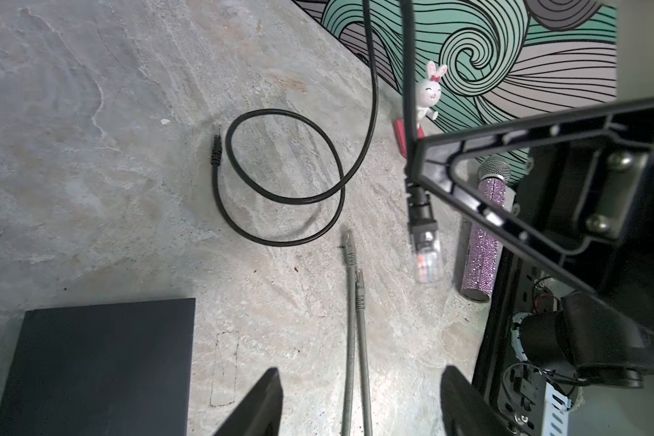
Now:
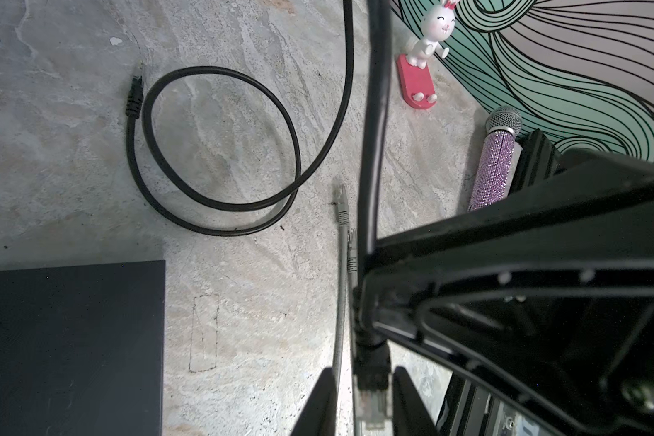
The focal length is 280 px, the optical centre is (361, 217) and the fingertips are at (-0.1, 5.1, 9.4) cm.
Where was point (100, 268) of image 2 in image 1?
[141, 305]
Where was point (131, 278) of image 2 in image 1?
[166, 313]
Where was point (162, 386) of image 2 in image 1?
[186, 419]
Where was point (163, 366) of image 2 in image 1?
[188, 398]
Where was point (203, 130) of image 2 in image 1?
[230, 188]
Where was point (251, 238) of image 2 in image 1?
[269, 280]
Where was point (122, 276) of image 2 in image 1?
[159, 312]
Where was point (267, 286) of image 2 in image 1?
[283, 324]
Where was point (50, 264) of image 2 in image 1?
[98, 303]
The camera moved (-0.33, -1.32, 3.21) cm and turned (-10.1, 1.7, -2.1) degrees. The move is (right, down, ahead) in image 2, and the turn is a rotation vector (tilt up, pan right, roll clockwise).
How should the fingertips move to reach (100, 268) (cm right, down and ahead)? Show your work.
In image 1: (141, 305)
Lens distortion: small
With the camera's turn undone = (141, 305) rotated by (10.1, -1.7, 2.1) degrees = (133, 247)
Disparity in x = 133 − 100 = 33 px
Pixels from centre = 133 − 361 = -228 px
Depth = (focal length × move right − pixels from centre × move ahead) ÷ disparity = (280 × (-0.33) − (-228) × 3.21) ÷ 33 = (-92.4 − (-731.88)) ÷ 33 = 639.48 ÷ 33 = 19.4 cm
Right of the camera ≈ -18.1 cm
Down from the camera ≈ 3.3 cm
From the fingertips = (right, down, depth) − fingertips = (-18.1, 3.3, 19.4) − (-0.1, 5.1, 9.4) = (-18.0, -1.8, 10.0) cm
Would the fingertips close on that exact spot? no
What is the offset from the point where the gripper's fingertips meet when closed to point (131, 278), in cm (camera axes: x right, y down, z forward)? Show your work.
In image 1: (166, 313)
Lens distortion: small
With the camera's turn undone = (166, 313) rotated by (10.1, -1.7, 2.1) degrees = (159, 255)
Disparity in x = 159 − 131 = 28 px
Pixels from centre = 159 − 361 = -202 px
Depth = (focal length × move right − pixels from centre × move ahead) ÷ disparity = (280 × (-0.33) − (-202) × 3.21) ÷ 28 = (-92.4 − (-648.42)) ÷ 28 = 556.02 ÷ 28 = 19.9 cm
Right of the camera ≈ -16.4 cm
Down from the camera ≈ 4.0 cm
From the fingertips = (right, down, depth) − fingertips = (-16.4, 4.0, 19.9) − (-0.1, 5.1, 9.4) = (-16.3, -1.1, 10.5) cm
Would the fingertips close on that exact spot? no
